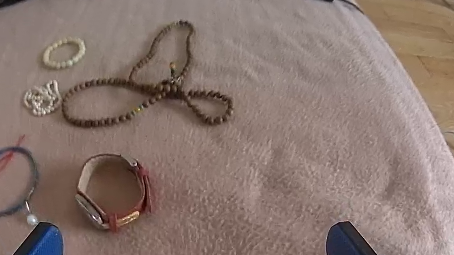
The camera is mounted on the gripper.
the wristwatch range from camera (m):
0.206
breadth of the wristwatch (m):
0.055
